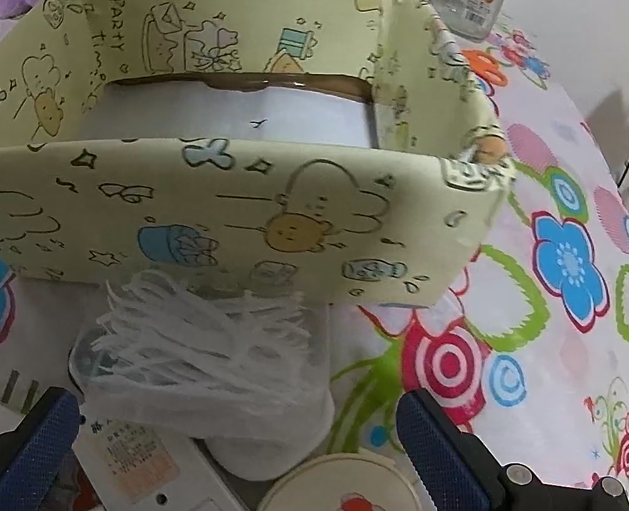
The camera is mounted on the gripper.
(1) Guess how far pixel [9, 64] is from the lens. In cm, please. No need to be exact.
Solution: 11
